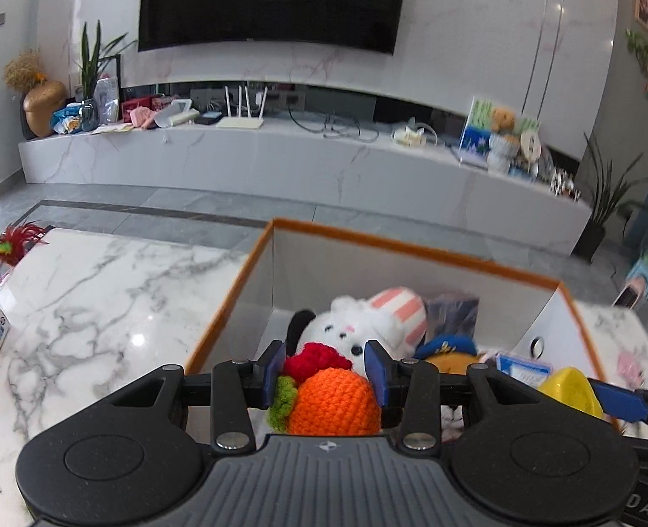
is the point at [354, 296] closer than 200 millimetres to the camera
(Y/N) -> N.
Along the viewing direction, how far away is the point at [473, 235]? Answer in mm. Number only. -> 1378
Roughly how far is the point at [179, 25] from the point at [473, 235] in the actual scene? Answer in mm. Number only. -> 1690
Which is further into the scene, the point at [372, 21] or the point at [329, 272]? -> point at [372, 21]
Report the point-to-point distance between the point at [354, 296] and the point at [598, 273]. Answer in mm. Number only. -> 1834
